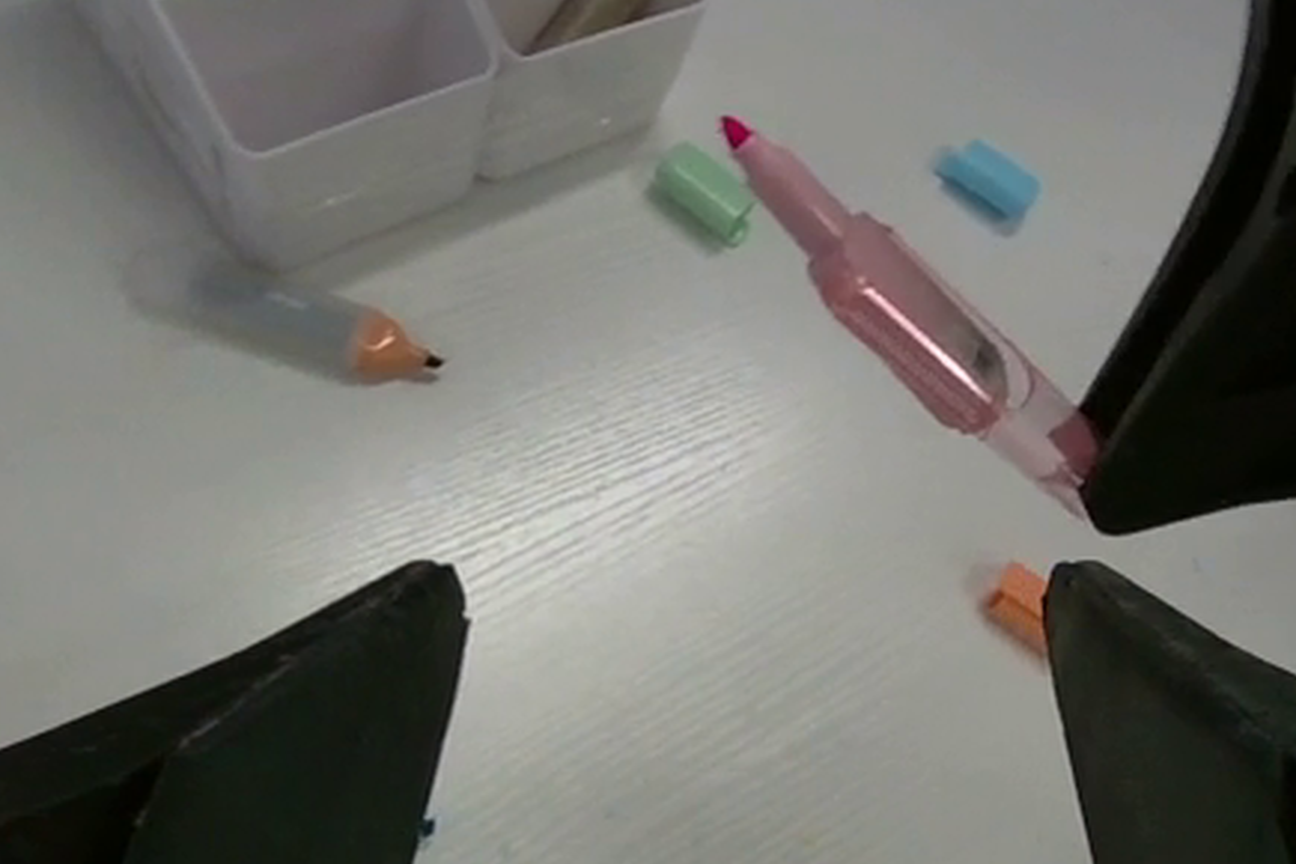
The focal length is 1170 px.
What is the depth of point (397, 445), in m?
0.40
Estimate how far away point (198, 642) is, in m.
0.35
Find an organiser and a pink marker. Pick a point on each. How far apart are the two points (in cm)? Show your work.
Organiser: at (278, 64), depth ≈ 38.9 cm
Pink marker: at (916, 332), depth ≈ 22.4 cm
Gap across the image ≈ 22.5 cm
Depth gap = 38.9 - 22.4 = 16.5 cm
Straight-line distance = √(gap across the image² + depth gap²) = √(22.5² + 16.5²) = 27.9 cm
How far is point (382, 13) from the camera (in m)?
0.40
